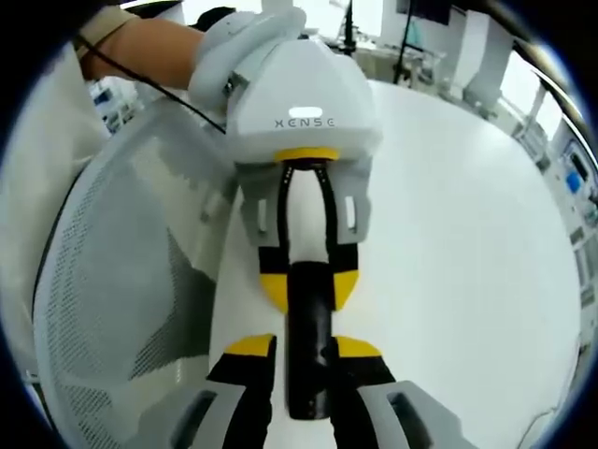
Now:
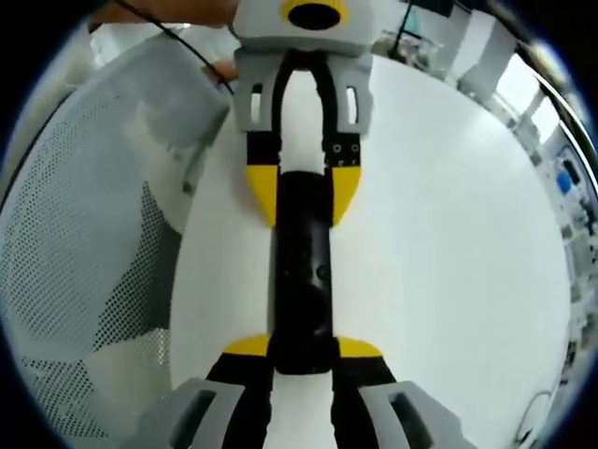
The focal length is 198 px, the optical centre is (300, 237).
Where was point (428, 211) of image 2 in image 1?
[425, 283]
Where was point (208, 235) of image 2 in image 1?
[233, 317]
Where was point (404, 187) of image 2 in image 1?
[404, 262]
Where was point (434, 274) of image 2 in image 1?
[422, 341]
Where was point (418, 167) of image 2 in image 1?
[420, 236]
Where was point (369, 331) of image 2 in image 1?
hidden
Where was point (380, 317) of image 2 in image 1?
hidden
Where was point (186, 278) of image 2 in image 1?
[218, 349]
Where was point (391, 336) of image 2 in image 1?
hidden
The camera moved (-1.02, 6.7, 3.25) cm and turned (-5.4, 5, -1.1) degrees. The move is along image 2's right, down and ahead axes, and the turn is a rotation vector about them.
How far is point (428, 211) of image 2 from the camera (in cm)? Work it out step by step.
In image 1: (425, 283)
Lens distortion: too large to triangulate
Depth ≈ 18.5 cm
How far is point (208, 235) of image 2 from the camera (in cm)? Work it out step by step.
In image 1: (233, 317)
Lens distortion: too large to triangulate
Depth ≈ 15.7 cm
